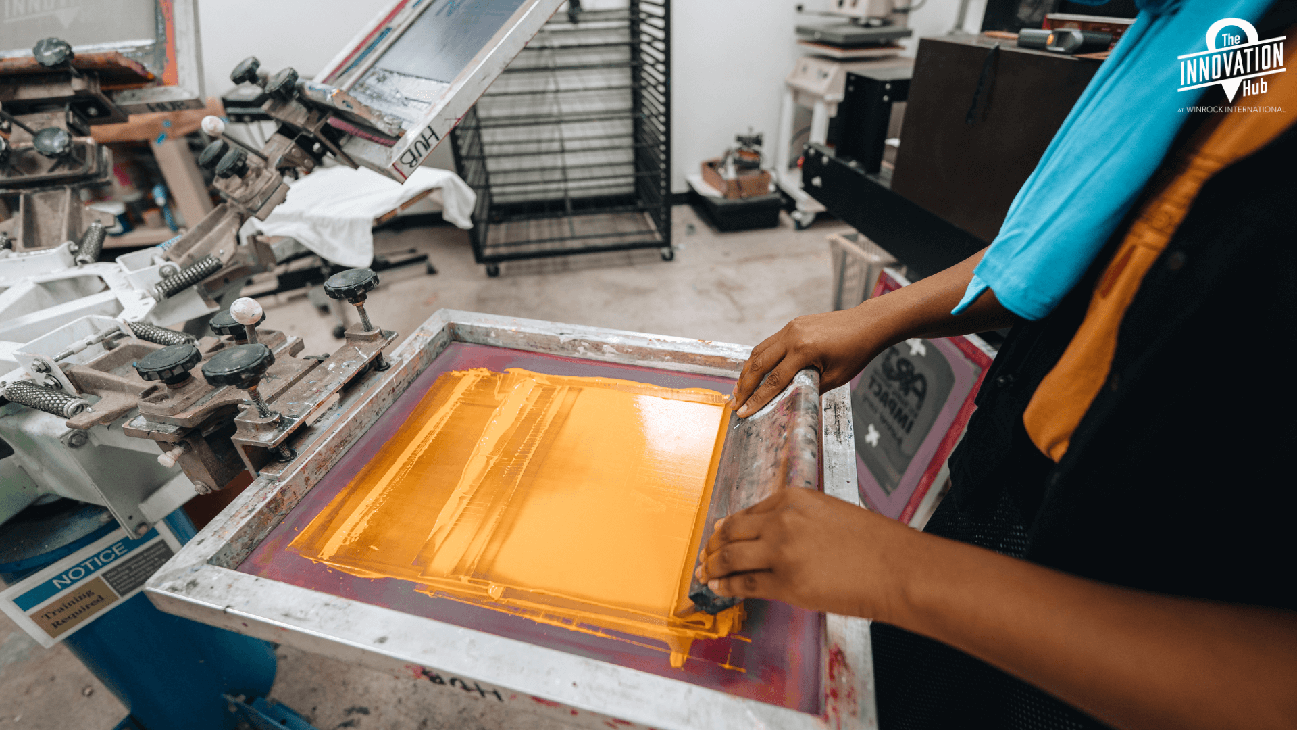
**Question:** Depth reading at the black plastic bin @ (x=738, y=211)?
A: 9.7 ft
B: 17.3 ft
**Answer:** A: 9.7 ft

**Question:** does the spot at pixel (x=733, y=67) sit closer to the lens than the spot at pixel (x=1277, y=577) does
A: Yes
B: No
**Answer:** B: No

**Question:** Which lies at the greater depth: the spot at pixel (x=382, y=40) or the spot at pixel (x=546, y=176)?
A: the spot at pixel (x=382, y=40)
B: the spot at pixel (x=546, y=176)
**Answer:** B: the spot at pixel (x=546, y=176)

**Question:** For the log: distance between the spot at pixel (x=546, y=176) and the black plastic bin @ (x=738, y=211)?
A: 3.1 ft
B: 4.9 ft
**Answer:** A: 3.1 ft

